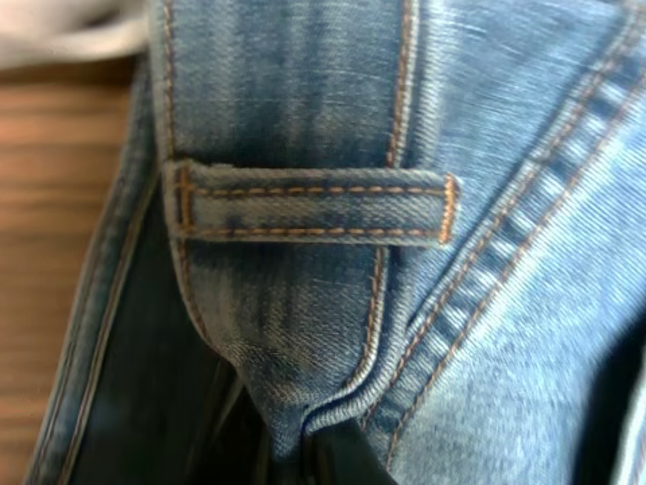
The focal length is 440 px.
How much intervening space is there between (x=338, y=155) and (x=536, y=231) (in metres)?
0.06

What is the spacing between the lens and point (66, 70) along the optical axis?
9.8cm

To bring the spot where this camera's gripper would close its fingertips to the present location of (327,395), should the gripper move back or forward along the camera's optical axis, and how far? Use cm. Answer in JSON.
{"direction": "back", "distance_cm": 1.8}

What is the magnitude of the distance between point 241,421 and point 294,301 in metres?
0.02

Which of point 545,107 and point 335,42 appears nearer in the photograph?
point 335,42

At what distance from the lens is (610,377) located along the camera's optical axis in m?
0.12

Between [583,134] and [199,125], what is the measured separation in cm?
8.9

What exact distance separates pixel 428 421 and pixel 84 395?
3.29 inches

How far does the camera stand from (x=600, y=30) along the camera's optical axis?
106 mm

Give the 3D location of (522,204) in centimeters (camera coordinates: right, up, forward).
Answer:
(4.7, 0.9, 10.6)

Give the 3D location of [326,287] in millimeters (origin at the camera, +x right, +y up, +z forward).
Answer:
(0, -8, 78)

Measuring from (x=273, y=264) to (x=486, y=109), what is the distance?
0.204 feet

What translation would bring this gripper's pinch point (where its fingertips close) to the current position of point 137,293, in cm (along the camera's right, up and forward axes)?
(-3.6, 2.2, 0.4)

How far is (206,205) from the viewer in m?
0.08

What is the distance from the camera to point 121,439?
10.2cm

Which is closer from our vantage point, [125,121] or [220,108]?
[220,108]

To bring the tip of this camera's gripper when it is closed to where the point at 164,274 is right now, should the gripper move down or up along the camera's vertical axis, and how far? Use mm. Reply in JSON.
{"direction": "up", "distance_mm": 27}

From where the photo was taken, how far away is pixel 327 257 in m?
0.08

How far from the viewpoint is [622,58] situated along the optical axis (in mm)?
108

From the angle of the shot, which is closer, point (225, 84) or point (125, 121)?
point (225, 84)

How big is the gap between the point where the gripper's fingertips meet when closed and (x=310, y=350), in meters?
0.02

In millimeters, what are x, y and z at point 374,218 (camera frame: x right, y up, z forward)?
(9, 4, 78)

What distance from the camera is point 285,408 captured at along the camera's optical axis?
73 millimetres

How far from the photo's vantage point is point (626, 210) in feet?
0.37

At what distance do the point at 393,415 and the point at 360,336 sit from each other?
0.04 m
